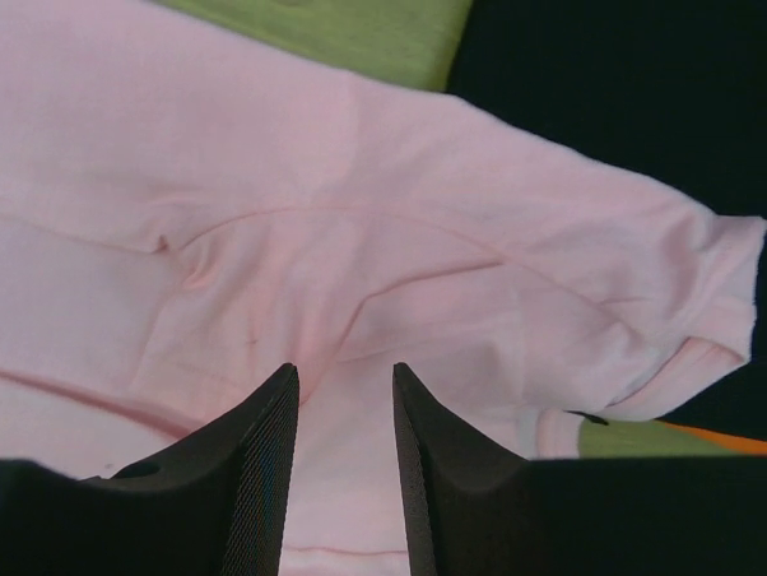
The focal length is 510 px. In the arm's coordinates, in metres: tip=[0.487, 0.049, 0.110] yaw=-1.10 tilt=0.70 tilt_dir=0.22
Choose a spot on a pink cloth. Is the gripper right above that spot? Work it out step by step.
Pink cloth: pixel (194, 207)
Where the gripper would land: (316, 324)
Error right in the picture ≈ -0.048 m
Error up in the picture ≈ 0.049 m
Picture right, in the arm's axes = (cos(yaw), sin(yaw)) = (cos(-1.10), sin(-1.10)) = (0.454, -0.891)
Picture up, in the arm's axes = (-sin(yaw), cos(yaw)) = (0.891, 0.454)
Move = error right * picture right + error up * picture up = -0.048 * (0.454, -0.891) + 0.049 * (0.891, 0.454) = (0.022, 0.065) m
Target = tip + move = (0.487, 0.049) + (0.022, 0.065) = (0.509, 0.114) m
Distance to move = sqrt(0.022^2 + 0.065^2) = 0.069 m
Lined up (within 0.02 m)? 0.069 >= 0.02, so no
